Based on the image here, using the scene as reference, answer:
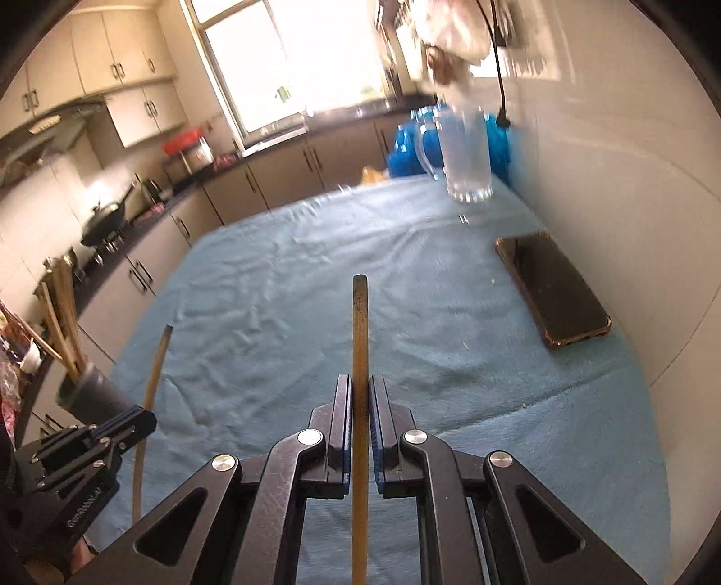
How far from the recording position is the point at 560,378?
0.564 feet

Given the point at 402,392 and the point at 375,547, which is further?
the point at 402,392

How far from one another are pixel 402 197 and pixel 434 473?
466 mm

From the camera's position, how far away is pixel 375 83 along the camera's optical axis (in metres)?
1.432

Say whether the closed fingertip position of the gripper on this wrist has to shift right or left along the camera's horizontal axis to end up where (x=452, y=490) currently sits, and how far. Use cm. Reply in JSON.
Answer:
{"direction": "right", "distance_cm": 2.4}

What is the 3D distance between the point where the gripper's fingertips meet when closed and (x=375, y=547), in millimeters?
118

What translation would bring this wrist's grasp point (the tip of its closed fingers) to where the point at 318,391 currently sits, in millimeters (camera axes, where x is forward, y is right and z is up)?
(104, -33, -35)

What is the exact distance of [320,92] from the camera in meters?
1.496

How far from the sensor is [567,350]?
18.5cm

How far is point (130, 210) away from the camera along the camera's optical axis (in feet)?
4.308

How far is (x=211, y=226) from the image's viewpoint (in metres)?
1.503

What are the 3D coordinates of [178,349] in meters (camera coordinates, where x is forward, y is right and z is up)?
(0.329, -0.249, -0.056)

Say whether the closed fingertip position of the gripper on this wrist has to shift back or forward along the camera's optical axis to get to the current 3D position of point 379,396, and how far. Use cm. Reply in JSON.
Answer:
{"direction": "back", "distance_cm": 2.5}

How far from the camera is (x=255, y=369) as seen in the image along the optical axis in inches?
10.62

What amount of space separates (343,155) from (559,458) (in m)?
1.504

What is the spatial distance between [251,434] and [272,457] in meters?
0.177

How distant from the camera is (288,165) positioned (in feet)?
4.420

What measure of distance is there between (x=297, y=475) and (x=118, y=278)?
1.258 metres

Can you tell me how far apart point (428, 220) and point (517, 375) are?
267mm

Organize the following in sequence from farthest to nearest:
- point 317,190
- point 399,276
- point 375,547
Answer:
point 317,190
point 399,276
point 375,547

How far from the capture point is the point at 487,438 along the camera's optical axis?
16.3 cm

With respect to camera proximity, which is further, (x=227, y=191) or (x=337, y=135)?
(x=227, y=191)

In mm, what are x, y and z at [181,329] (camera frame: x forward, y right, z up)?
(361, -264, -29)

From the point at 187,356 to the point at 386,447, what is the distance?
1.093ft

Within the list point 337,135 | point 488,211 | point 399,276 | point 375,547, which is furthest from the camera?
point 337,135

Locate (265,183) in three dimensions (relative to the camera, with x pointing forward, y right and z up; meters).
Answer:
(1.427, -0.519, 0.732)
